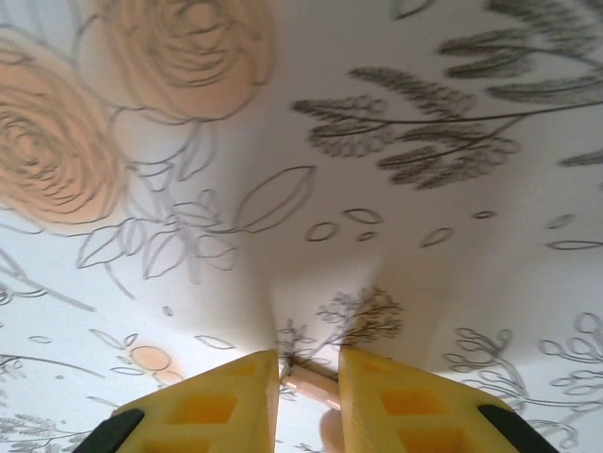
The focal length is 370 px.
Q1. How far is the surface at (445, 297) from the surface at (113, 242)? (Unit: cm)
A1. The direct distance between the surface at (445, 297) and the surface at (113, 242) works out to 7.3 cm.

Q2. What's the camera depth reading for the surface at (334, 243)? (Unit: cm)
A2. The distance between the lens and the surface at (334, 243) is 7.3 cm.

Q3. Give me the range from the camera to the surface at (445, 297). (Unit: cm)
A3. Measured from the camera, the surface at (445, 297) is 7.6 cm away.

